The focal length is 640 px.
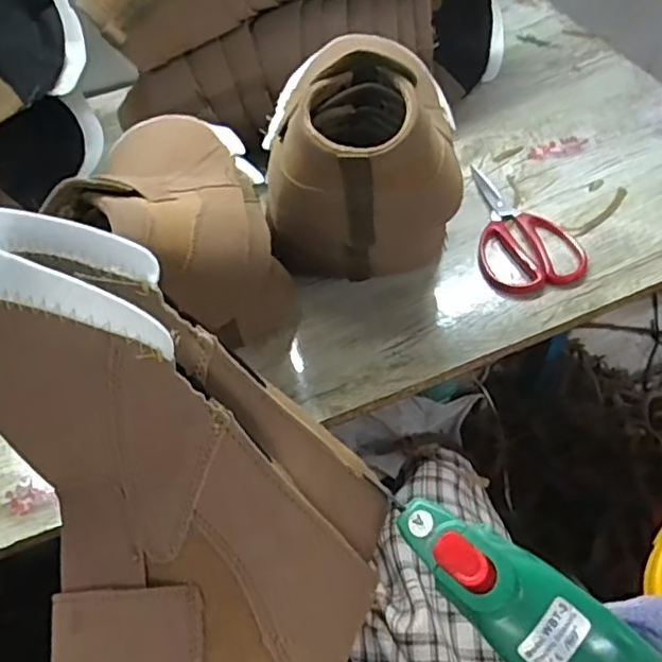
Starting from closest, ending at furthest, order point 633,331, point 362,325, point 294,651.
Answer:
point 294,651
point 362,325
point 633,331

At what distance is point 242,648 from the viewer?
0.243 meters

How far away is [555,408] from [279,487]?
92.8 centimetres

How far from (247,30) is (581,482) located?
2.533 feet

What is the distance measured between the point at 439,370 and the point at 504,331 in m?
0.077

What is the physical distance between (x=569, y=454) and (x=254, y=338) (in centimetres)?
61.3

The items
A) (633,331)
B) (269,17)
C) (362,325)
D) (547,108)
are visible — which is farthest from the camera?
(633,331)

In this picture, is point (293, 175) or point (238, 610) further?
point (293, 175)

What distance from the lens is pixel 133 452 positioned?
0.854 feet

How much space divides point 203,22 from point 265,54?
0.074 m

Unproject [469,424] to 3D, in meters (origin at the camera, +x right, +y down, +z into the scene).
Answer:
(0.225, 0.153, 1.044)

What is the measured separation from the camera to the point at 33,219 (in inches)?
11.07

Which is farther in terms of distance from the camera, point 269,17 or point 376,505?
point 269,17

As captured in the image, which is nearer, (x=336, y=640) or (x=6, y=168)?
(x=336, y=640)

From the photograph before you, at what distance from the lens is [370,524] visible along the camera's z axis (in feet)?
0.864

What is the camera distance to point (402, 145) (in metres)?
0.430

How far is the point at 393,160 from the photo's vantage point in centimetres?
43.5

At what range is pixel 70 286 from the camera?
0.242 m

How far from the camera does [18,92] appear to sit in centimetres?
68.5

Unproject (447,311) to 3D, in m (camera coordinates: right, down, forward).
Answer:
(0.112, -0.019, 0.617)

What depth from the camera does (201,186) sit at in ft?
1.730

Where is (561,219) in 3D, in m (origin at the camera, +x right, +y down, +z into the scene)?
(0.246, -0.119, 0.686)

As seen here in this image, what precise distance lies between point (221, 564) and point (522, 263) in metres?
0.479
